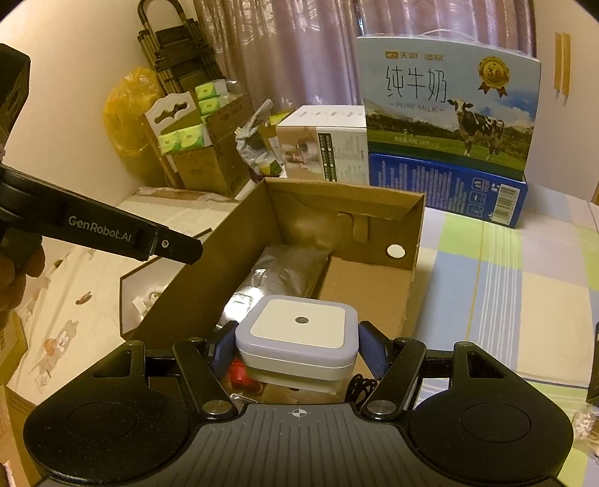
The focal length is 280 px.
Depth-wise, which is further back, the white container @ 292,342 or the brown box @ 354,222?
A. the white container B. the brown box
B.
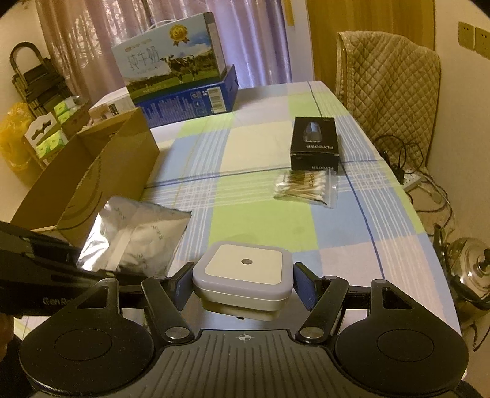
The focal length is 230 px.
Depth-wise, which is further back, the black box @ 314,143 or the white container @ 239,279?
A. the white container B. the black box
B.
